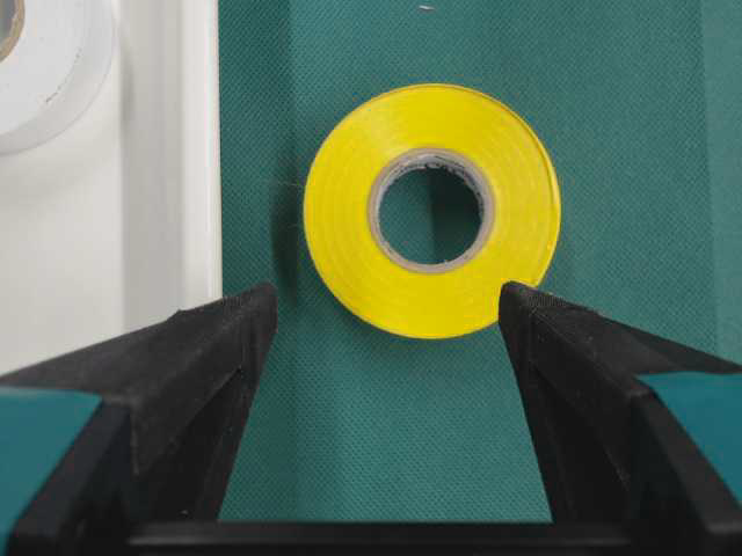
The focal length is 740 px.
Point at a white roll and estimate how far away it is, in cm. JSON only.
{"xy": [55, 68], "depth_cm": 21.8}
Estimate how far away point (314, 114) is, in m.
0.23
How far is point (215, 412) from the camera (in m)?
0.14
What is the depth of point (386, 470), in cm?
22.5
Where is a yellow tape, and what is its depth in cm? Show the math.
Pixel: (415, 126)
Endpoints: (304, 211), (559, 211)
Apparent size = 559 - 304 = 255 px
True size ≈ 7.2 cm
Depth = focal length * true size / apparent size = 740 * 7.2 / 255 = 20.9 cm
